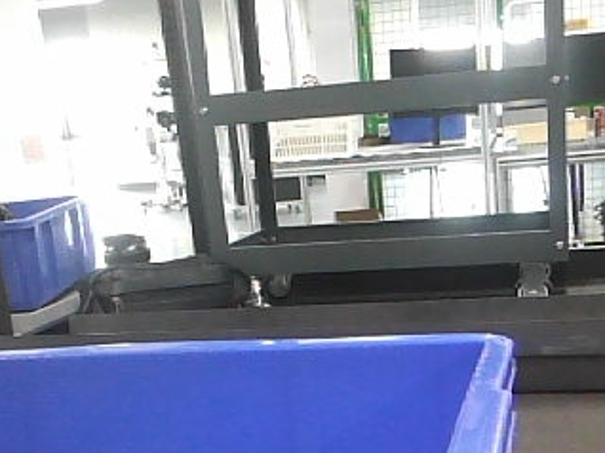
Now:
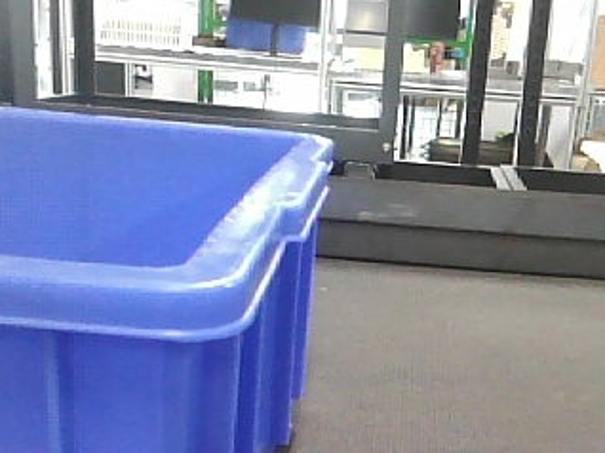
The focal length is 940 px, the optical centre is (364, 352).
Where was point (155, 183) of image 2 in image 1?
[350, 395]
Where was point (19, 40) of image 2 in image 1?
[208, 190]
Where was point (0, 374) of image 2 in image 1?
out of view
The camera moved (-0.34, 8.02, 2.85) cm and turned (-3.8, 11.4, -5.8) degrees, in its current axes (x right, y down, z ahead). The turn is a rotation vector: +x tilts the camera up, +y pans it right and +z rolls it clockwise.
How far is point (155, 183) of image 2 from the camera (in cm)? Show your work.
Match in image 1: (350, 395)
Lens distortion: small
Without the rotation = (350, 395) rotated by (3.8, -11.4, 5.8) degrees = (159, 321)
Shift in y = 321 − 183 = 138 px
Pixels from centre = 321 − 352 = -31 px
Depth = (focal length × move down − pixels from centre × move ahead) ÷ shift = (940 × 8.02 − (-31) × 2.85) ÷ 138 = (7538.8 − (-88.35)) ÷ 138 = 7627.15 ÷ 138 = 55.3 cm
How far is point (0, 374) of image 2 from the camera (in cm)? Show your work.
Match in image 1: out of view, so can't triangulate
Depth ≈ 24.9 cm
